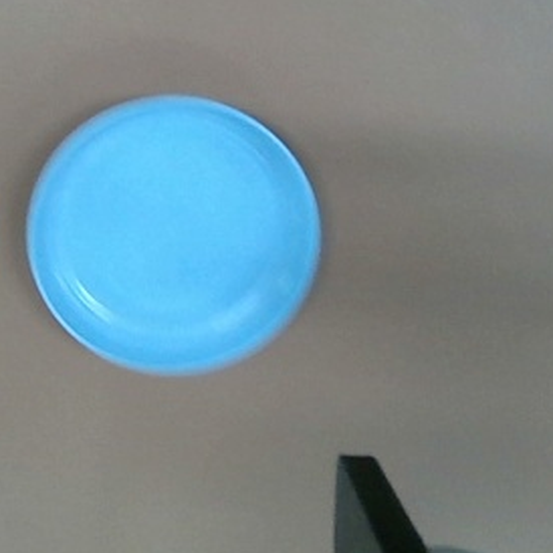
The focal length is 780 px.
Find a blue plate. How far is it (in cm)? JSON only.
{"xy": [174, 220], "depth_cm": 55.5}
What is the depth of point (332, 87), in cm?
53.9
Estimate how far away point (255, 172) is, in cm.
54.7
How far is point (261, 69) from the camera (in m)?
0.534
